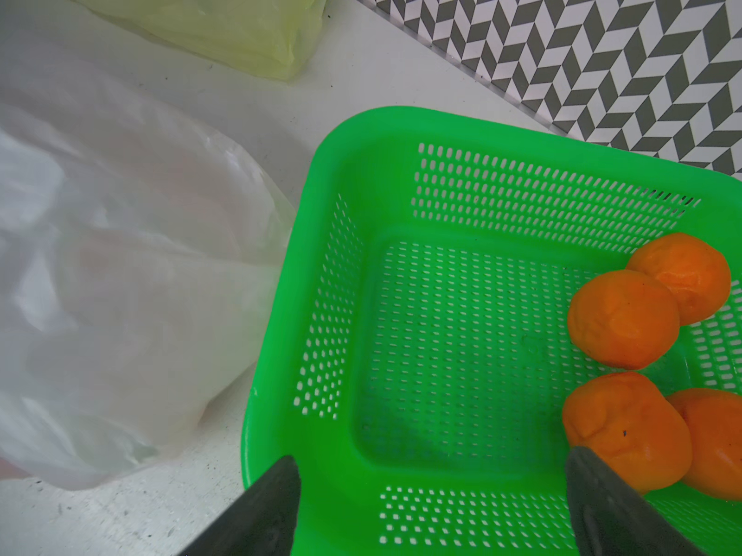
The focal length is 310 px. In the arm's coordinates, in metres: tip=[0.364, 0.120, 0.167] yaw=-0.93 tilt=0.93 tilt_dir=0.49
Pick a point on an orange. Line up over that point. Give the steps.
Orange: pixel (679, 259)
Going straight down, the gripper lands at: (375, 458)
Offset right in the image ≈ 0.227 m
Offset up in the image ≈ 0.135 m
Image right, in the arm's axes = (cos(yaw), sin(yaw)) = (cos(-0.93), sin(-0.93)) = (0.598, -0.802)
Image up, in the arm's axes = (-sin(yaw), cos(yaw)) = (0.802, 0.598)
Move = offset right × image right + offset up × image up = 0.227 × (0.598, -0.802) + 0.135 × (0.802, 0.598) = (0.244, -0.101) m
Target = tip + move = (0.364, 0.120) + (0.244, -0.101) = (0.608, 0.019) m
Length of the move = √(0.244² + (-0.101)²) = 0.264 m
Lined up before the move (within 0.02 m)? 0.264 ≥ 0.02, so no
